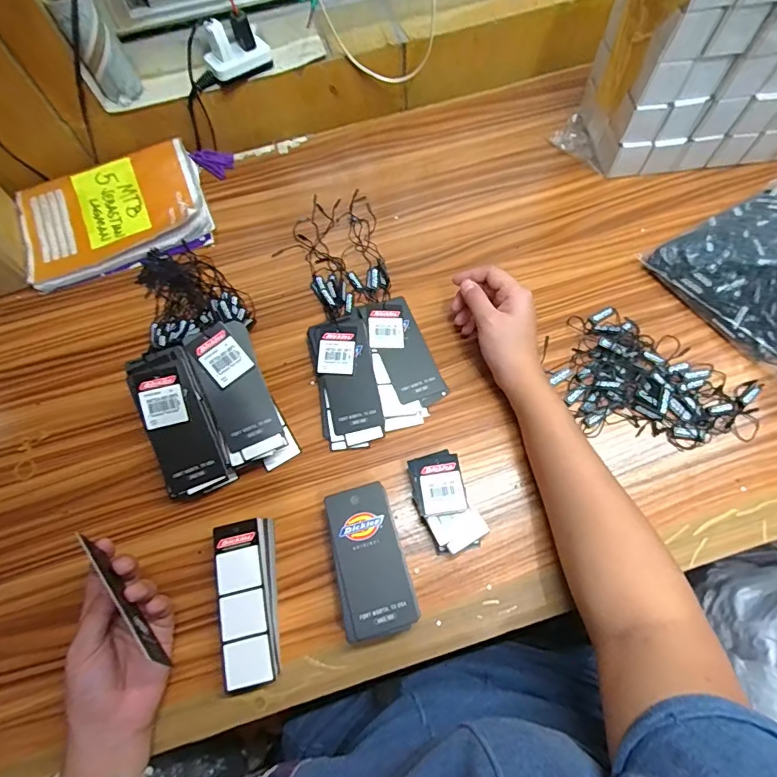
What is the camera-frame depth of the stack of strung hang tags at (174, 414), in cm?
40.0
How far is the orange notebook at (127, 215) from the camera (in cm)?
52.8
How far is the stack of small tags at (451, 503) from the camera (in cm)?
39.2
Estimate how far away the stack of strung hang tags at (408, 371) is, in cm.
44.7
